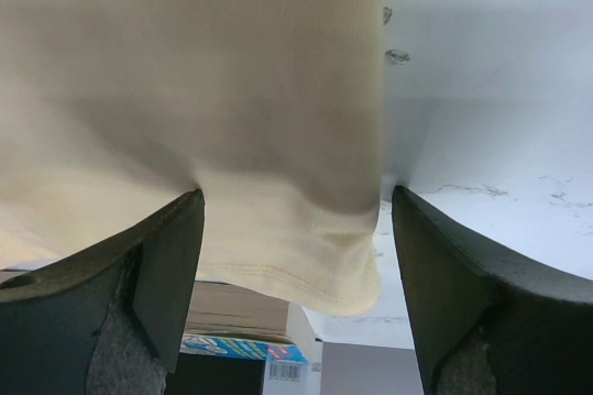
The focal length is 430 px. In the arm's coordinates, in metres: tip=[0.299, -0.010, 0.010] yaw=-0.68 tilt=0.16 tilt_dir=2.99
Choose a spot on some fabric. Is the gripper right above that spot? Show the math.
Fabric: at (158, 37)
Spot straight below the gripper: (296, 195)
Error right in the picture ~ -0.030 m
Error up in the picture ~ 0.067 m
Picture right, in the arm's axes = (cos(yaw), sin(yaw)) = (cos(-0.68), sin(-0.68)) = (0.778, -0.629)
Picture up, in the arm's axes = (-sin(yaw), cos(yaw)) = (0.629, 0.778)
Move = error right * picture right + error up * picture up = -0.030 * (0.778, -0.629) + 0.067 * (0.629, 0.778) = (0.019, 0.071) m
Target = tip + move = (0.299, -0.010) + (0.019, 0.071) = (0.318, 0.061) m
Length of the move = sqrt(0.019**2 + 0.071**2) = 0.073 m
Lined up (within 0.02 m)? 0.073 >= 0.02, so no
